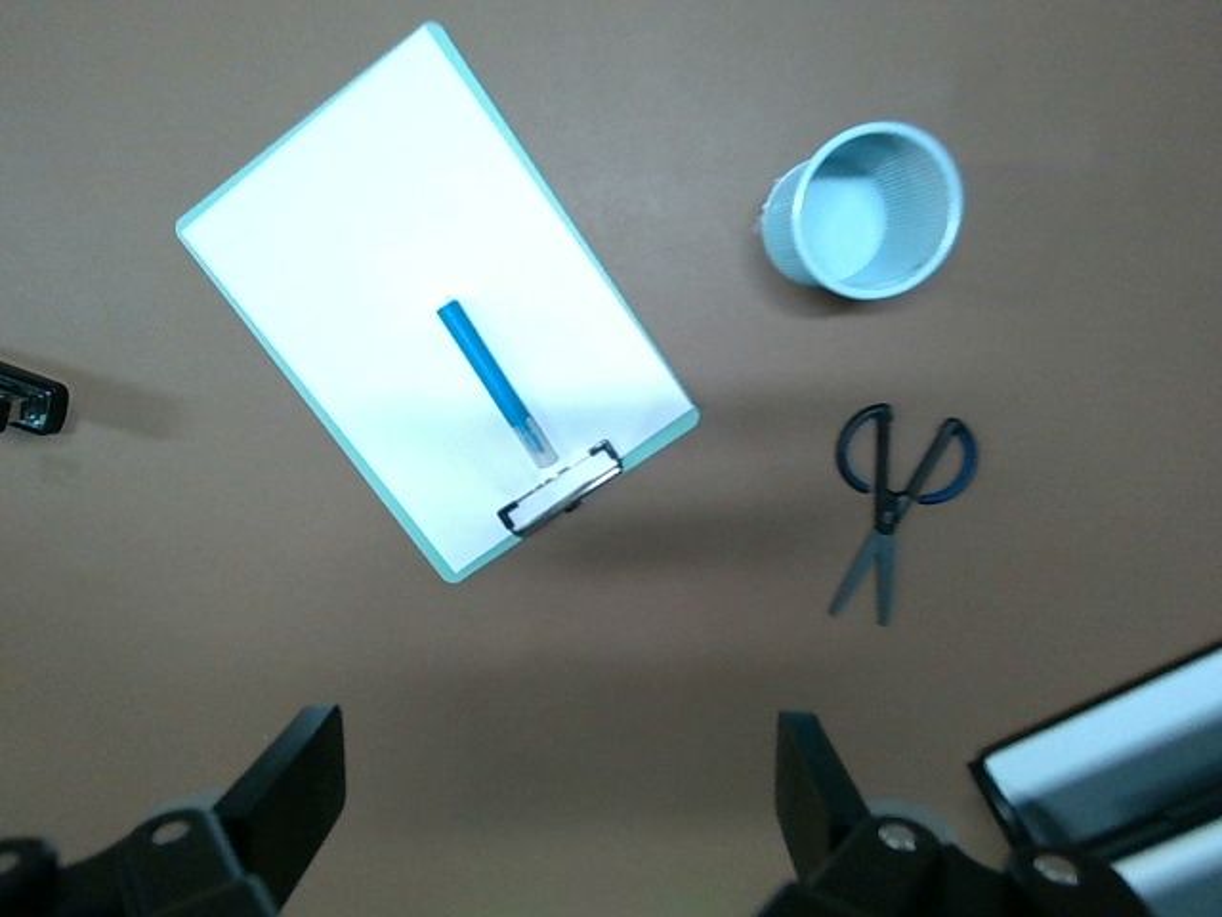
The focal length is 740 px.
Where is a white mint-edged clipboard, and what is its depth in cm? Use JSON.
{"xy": [401, 201], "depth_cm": 48.5}
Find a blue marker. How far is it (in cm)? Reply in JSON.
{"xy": [451, 314], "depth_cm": 48.5}
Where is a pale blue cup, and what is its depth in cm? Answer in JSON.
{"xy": [860, 220], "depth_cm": 47.7}
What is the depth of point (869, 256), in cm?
48.1
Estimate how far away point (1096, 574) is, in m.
0.535
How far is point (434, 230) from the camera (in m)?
0.489
